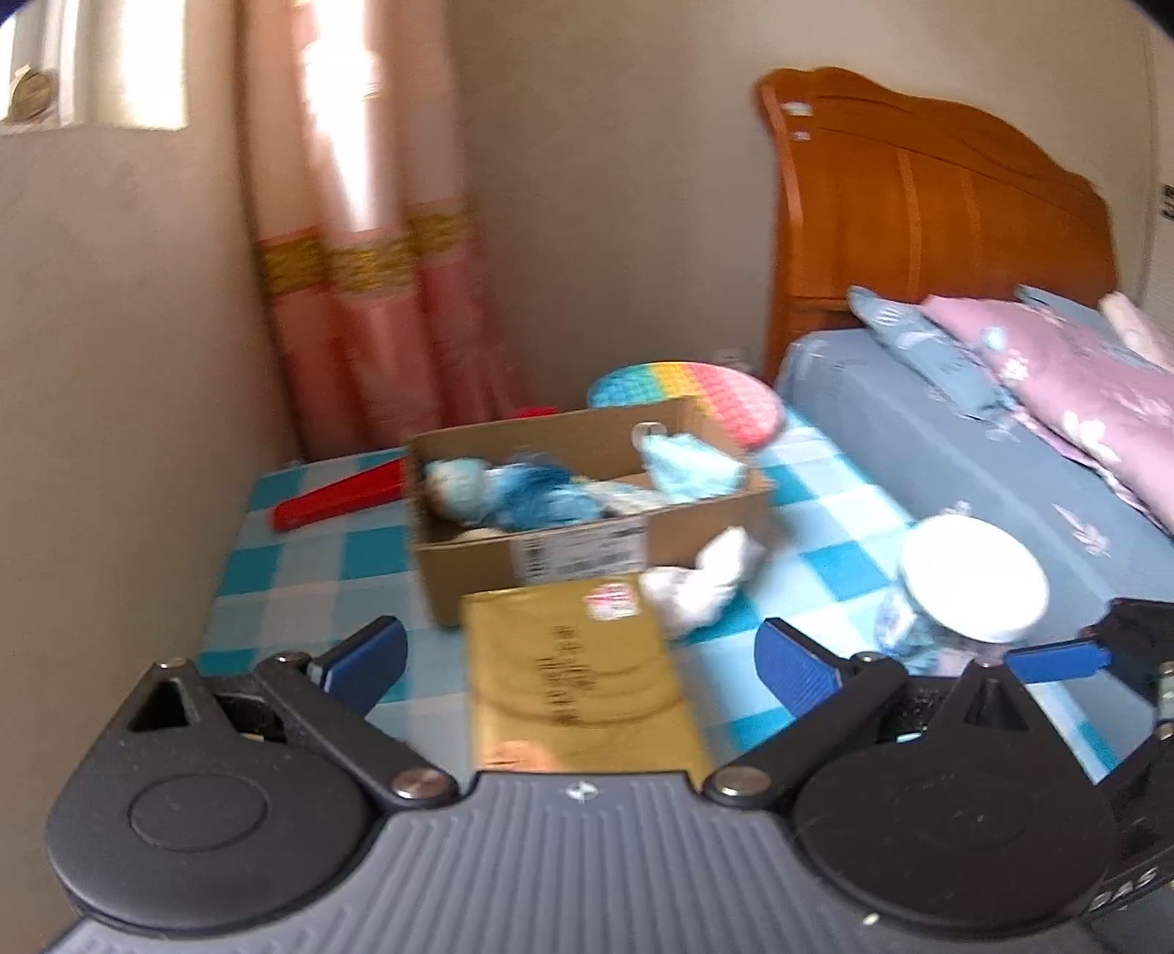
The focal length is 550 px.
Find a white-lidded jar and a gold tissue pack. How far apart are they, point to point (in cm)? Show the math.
White-lidded jar: pixel (968, 580), depth ≈ 24.6 cm
Gold tissue pack: pixel (579, 676), depth ≈ 23.0 cm
Offset in the image plane ≈ 21.8 cm
Depth offset = 24.6 - 23.0 = 1.6 cm
Distance = sqrt(offset in the image plane^2 + depth offset^2) = sqrt(21.8^2 + 1.6^2) = 21.9 cm
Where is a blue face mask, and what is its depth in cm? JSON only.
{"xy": [690, 463], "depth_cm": 37.6}
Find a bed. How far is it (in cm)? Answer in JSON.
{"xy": [990, 455], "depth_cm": 67.3}
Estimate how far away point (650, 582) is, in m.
0.31
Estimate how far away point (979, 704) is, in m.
0.07
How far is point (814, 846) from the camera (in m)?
0.04
